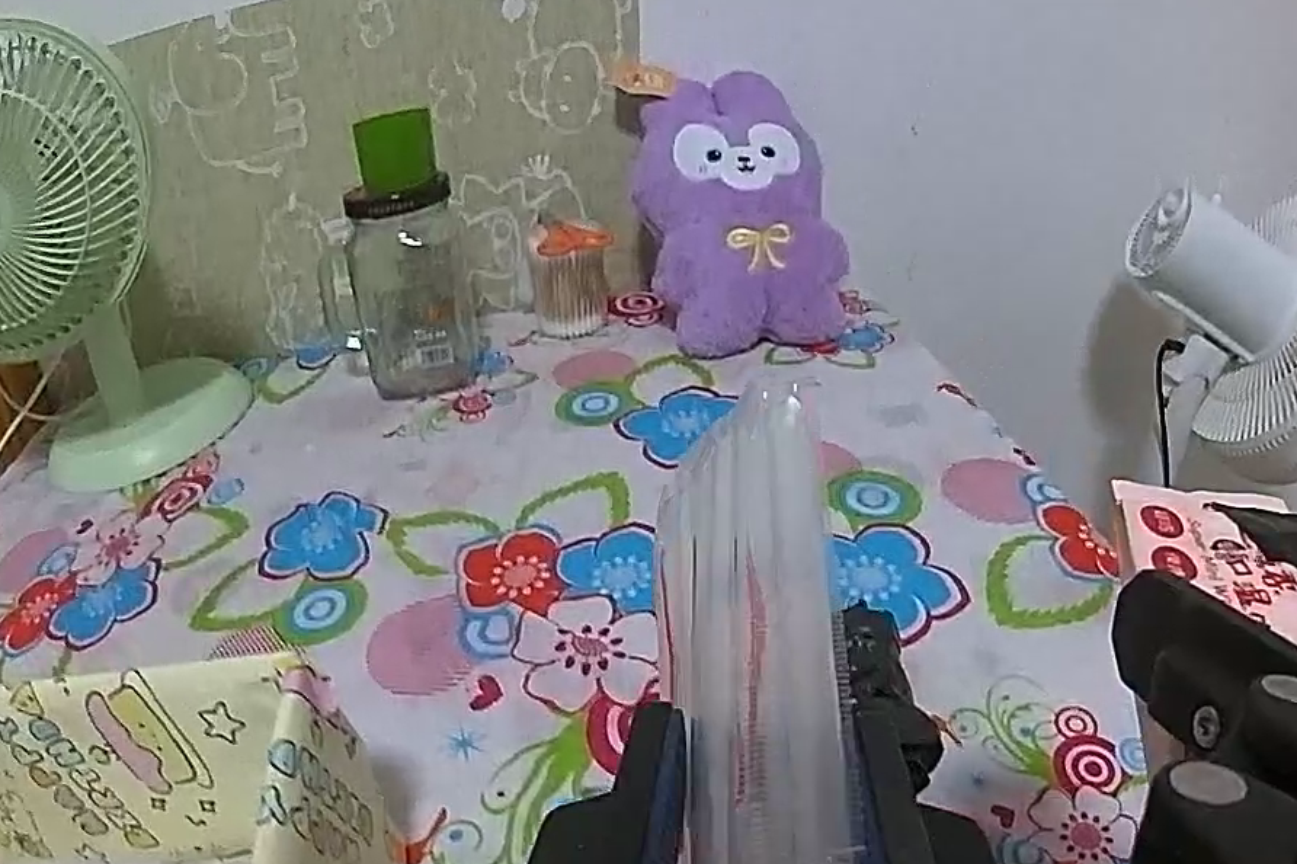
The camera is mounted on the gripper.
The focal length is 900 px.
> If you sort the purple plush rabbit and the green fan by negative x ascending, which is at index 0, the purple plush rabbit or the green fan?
the purple plush rabbit
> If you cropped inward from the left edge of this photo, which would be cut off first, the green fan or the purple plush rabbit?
the green fan
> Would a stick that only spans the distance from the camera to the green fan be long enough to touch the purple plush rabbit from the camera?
no
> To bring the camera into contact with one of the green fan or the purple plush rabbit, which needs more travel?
the purple plush rabbit
